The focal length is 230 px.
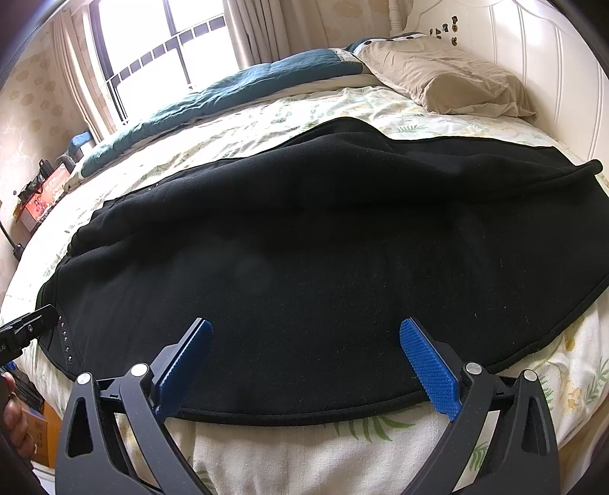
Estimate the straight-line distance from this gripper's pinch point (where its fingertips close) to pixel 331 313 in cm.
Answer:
1.3

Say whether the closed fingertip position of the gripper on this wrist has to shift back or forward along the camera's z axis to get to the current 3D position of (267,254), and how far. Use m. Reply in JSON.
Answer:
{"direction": "forward", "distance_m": 0.035}

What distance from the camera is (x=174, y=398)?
0.209 feet

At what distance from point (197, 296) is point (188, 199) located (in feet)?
0.283

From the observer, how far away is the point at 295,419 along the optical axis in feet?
0.303

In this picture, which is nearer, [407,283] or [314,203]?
[407,283]

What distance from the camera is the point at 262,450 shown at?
8.4 cm

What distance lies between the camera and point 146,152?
551 mm

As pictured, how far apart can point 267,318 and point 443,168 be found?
0.173 m

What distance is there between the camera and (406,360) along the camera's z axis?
10.2 cm

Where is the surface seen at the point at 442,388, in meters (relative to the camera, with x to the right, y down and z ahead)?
(0.047, 0.046, 0.064)

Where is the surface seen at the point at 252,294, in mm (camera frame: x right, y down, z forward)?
(-36, 23, 144)

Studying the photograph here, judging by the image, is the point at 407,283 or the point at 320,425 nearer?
the point at 320,425

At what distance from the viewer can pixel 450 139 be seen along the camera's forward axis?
9.03 inches

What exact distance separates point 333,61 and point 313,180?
2.241ft

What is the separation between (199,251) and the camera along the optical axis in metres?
0.175

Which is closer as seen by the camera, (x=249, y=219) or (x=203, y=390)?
(x=203, y=390)

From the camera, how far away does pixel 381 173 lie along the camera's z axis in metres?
0.162

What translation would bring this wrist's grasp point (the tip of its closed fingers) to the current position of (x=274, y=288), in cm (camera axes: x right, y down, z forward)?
(-2.3, -1.7, 1.6)

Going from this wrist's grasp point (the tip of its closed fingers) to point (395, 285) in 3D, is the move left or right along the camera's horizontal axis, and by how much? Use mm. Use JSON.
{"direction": "right", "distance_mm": 50}

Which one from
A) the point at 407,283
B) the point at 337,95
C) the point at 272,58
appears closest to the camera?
the point at 407,283

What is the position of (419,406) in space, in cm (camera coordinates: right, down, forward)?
(5.3, 7.1, 8.7)

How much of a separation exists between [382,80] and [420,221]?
1.932ft

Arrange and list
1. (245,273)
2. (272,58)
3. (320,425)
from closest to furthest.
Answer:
(320,425)
(245,273)
(272,58)

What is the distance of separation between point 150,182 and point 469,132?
561 mm

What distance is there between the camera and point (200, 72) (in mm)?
1147

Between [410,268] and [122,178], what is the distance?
66.1cm
